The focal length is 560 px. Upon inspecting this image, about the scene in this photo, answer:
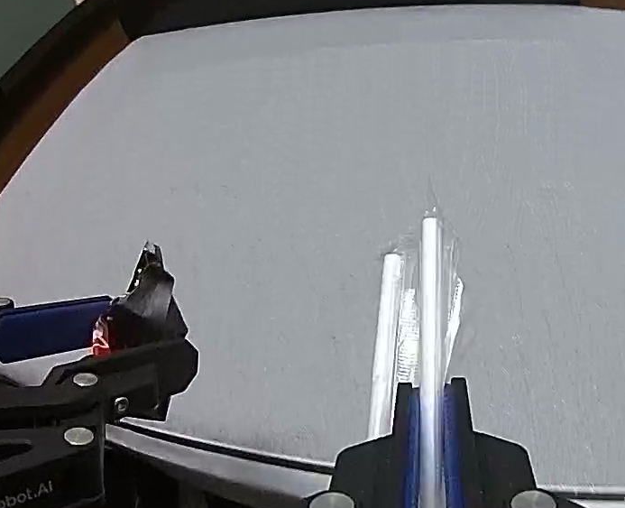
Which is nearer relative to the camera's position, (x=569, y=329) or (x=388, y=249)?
(x=569, y=329)

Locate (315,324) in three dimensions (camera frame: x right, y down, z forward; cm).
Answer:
(0.1, 4.1, 32.2)

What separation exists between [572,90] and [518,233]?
156 millimetres

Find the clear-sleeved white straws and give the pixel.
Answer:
[431,325]

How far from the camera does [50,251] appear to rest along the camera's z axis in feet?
1.49

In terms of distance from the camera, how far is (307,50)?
52.7cm

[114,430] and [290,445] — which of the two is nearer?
[290,445]

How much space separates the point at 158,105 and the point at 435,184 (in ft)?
1.07

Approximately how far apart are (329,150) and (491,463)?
351 millimetres

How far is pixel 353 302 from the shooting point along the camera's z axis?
323 mm

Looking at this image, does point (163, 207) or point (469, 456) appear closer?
point (469, 456)

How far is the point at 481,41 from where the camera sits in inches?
18.07

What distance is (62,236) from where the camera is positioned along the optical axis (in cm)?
46.1

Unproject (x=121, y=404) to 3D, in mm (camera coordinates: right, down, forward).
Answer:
(-54, 40, 142)

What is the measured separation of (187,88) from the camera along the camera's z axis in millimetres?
553

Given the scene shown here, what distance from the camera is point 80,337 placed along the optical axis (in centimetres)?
18.8

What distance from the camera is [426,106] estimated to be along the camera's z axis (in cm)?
41.9

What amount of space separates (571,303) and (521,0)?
0.36 metres
